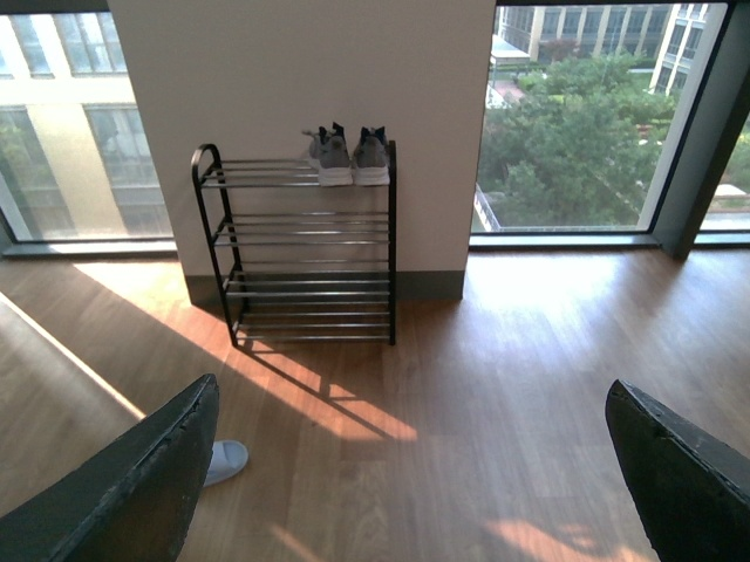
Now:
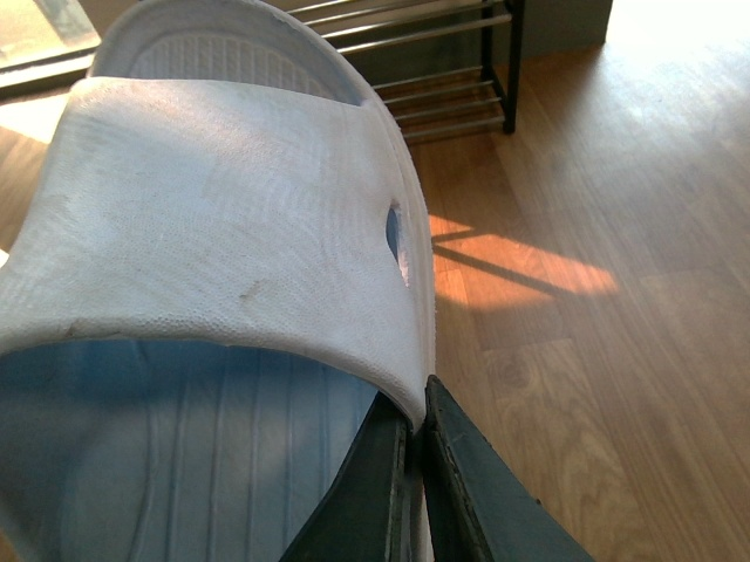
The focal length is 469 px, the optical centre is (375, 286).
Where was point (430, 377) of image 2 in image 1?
on the gripper
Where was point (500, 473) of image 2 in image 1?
on the gripper
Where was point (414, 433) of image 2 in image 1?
on the gripper
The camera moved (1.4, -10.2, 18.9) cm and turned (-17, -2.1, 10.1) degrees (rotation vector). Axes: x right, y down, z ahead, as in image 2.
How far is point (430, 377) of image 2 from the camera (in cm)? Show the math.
Match in image 1: it moves with the camera, so can't triangulate
Estimated depth ≈ 8.9 cm
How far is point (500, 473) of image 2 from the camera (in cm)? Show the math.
Match in image 1: it moves with the camera, so can't triangulate
Estimated depth ≈ 7.0 cm
